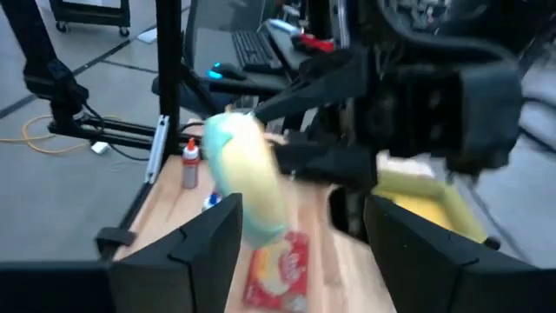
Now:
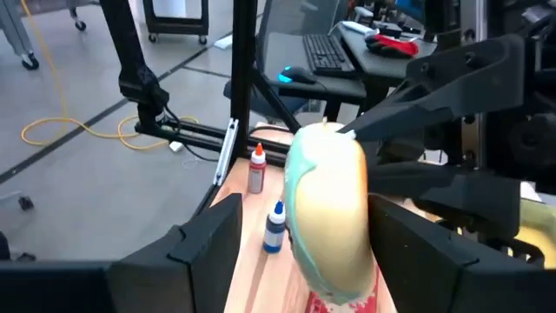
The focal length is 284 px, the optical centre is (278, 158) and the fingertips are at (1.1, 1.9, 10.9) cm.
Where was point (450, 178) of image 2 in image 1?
[325, 149]
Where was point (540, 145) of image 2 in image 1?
[382, 124]
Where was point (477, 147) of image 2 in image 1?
[348, 127]
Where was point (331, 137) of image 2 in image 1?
[236, 118]
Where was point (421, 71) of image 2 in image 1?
[307, 70]
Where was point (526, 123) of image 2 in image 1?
[374, 107]
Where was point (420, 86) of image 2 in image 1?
[308, 81]
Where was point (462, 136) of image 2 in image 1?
[340, 120]
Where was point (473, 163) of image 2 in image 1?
[346, 140]
